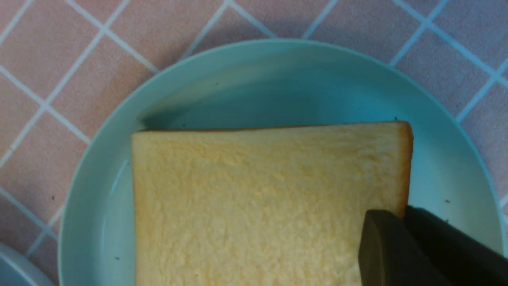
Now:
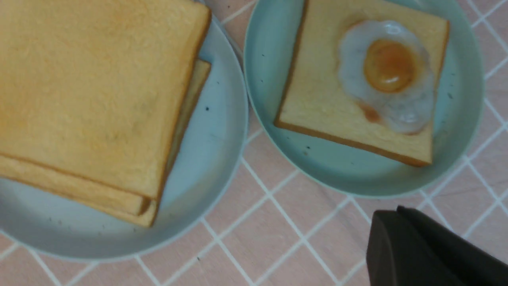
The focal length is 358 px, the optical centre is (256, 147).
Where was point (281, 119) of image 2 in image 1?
out of view
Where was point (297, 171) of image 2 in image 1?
out of view
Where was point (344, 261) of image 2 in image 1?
out of view
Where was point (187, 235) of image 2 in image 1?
out of view
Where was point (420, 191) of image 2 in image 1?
out of view
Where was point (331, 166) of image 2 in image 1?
out of view
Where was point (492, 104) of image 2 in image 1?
out of view
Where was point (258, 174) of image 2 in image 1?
out of view
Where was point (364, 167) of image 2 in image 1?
out of view
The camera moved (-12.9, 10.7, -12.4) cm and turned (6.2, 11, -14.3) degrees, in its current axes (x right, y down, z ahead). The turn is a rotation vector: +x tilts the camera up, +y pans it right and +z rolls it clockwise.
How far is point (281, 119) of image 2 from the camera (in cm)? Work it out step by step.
In image 1: out of view, so can't triangulate
Depth ~ 26.8 cm
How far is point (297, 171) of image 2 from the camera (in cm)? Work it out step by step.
In image 1: out of view, so can't triangulate
Depth ~ 27.9 cm
